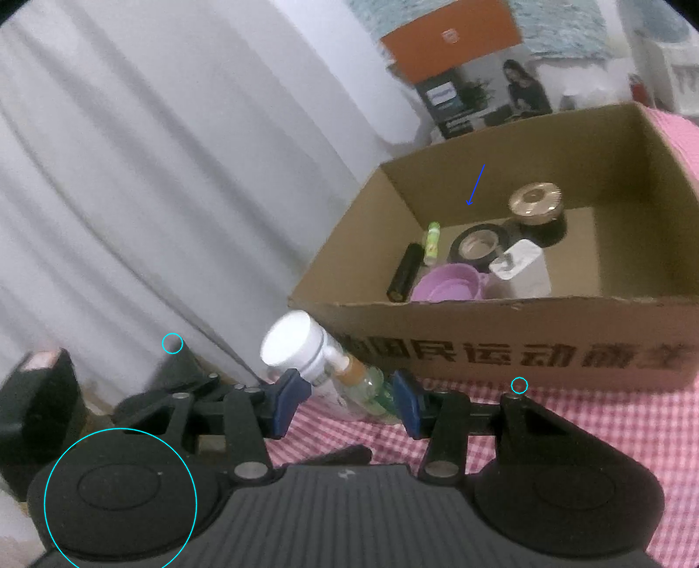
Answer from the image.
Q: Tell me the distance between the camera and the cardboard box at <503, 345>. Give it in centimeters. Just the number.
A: 17.7
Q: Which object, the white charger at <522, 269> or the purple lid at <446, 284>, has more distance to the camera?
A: purple lid
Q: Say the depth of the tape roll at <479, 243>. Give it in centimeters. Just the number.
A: 32.9
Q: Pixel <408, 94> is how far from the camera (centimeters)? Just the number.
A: 156.7
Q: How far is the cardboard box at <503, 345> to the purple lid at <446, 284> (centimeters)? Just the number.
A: 14.9
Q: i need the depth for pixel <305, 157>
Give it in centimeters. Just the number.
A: 135.0
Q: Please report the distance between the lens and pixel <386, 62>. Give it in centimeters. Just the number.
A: 144.5
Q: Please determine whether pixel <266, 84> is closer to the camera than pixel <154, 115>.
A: nope
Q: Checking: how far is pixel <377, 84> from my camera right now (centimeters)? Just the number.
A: 137.7
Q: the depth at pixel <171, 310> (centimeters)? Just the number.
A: 102.8
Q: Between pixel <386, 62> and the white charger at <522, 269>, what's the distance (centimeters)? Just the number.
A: 176.2
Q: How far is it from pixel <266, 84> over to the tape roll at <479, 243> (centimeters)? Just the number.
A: 136.3
